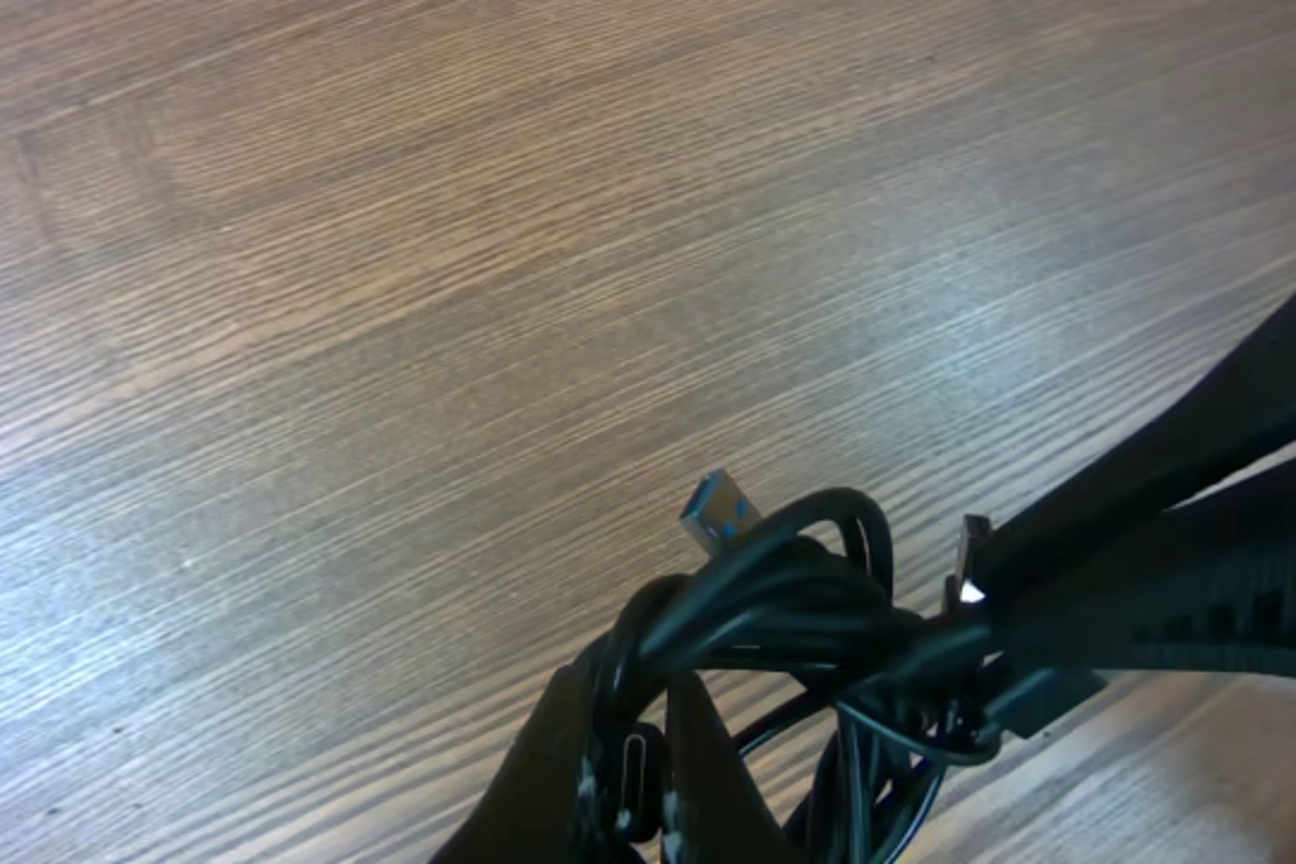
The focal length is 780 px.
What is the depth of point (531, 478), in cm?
26.7
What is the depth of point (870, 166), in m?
0.305
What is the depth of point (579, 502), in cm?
26.9
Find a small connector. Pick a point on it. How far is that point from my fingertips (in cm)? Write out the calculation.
Where the fingertips would meet: pixel (625, 709), depth ≈ 9.5 cm
Small connector: pixel (718, 517), depth ≈ 11.9 cm
Ahead = object depth − fingertip depth = 11.9 − 9.5 = 2.4 cm
Right of the fingertips ≈ 1.4 cm
Down from the fingertips ≈ -2.1 cm
Total distance = √(ahead² + right² + down²) = √(2.4² + 1.4² + (-2.1)²) = 3.5 cm
